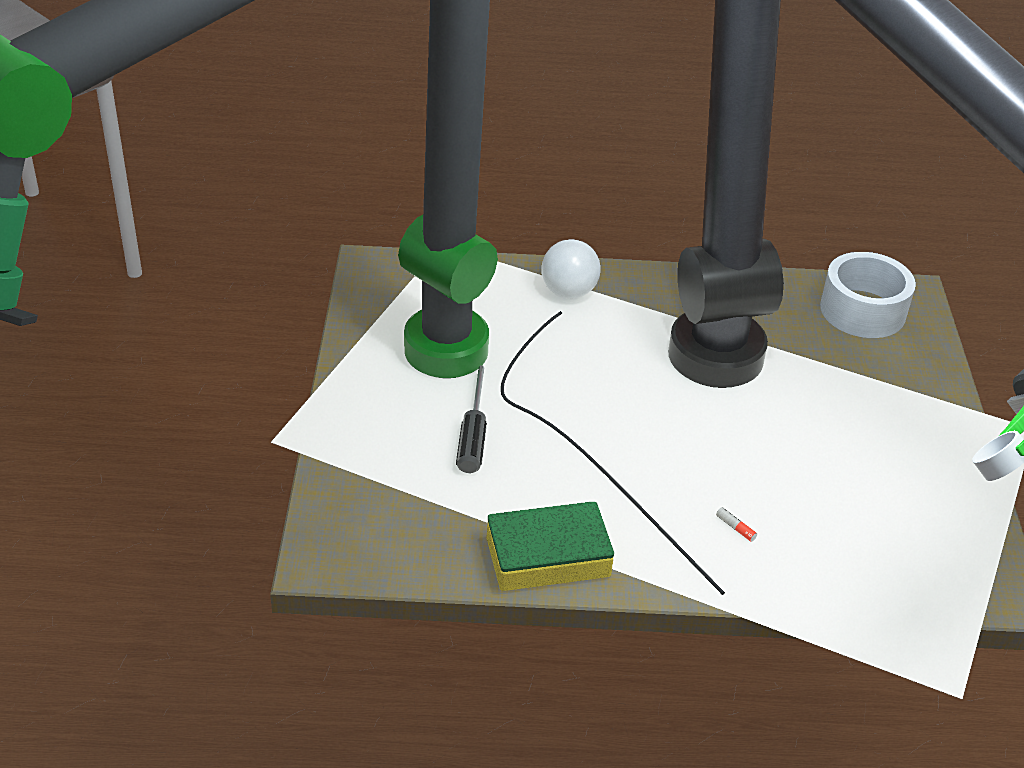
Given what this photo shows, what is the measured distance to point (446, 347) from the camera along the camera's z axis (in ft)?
4.888

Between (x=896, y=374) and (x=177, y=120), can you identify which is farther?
(x=177, y=120)

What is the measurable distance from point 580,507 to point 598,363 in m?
0.250

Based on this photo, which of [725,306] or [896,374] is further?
[896,374]

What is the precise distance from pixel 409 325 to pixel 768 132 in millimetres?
423

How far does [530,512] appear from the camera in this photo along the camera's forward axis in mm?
1321

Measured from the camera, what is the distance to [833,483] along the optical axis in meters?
1.414

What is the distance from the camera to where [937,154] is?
329.6cm

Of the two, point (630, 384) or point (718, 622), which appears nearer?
point (718, 622)

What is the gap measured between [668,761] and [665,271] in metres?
0.769

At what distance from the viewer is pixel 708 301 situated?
1438 millimetres

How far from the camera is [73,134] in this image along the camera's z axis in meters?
3.198

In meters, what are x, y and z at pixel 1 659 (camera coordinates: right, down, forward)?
(-0.761, 0.410, 2.117)

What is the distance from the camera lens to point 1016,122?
1.136 metres

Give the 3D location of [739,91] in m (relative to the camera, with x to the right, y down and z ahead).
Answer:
(0.216, -0.278, 1.352)

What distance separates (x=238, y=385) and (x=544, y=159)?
981mm

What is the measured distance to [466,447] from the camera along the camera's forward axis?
4.578ft
